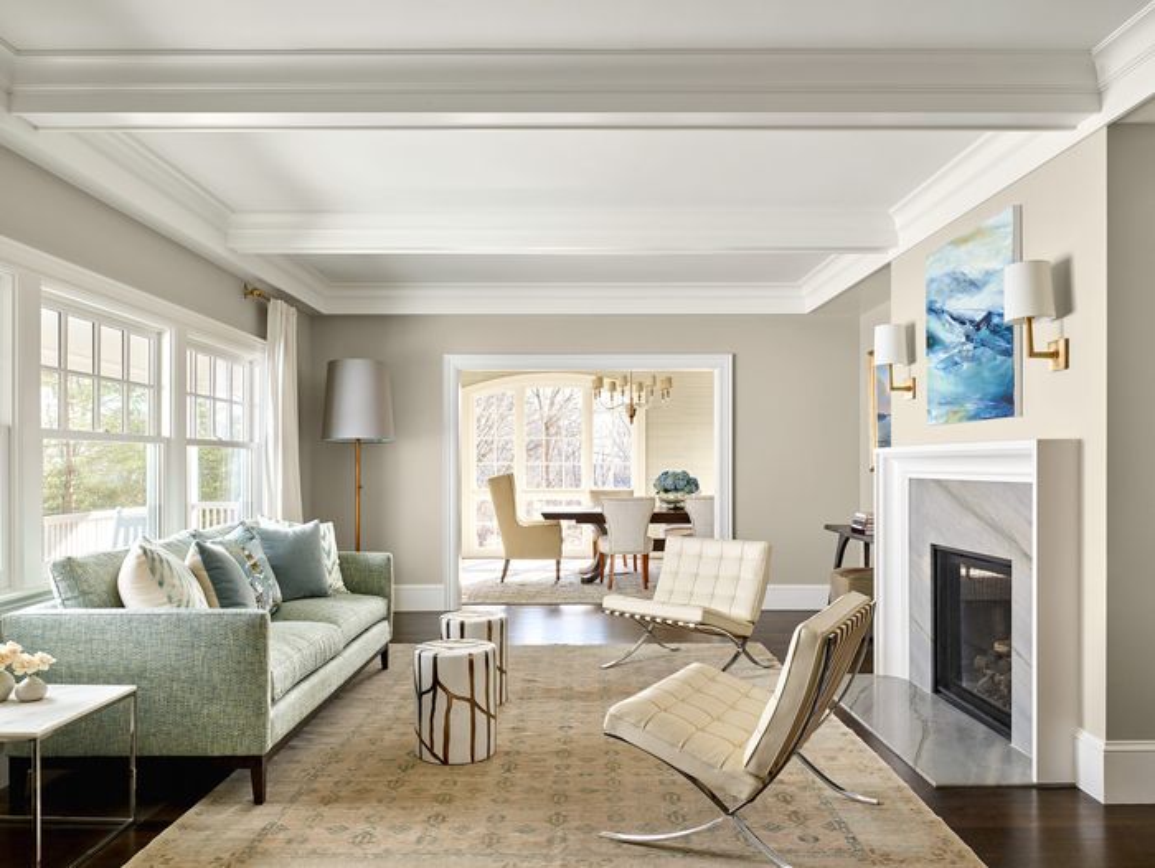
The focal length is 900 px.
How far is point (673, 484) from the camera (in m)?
8.016
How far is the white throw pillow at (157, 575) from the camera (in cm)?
323.3
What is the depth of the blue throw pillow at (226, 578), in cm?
367.4
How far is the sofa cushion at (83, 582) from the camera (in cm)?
317.6
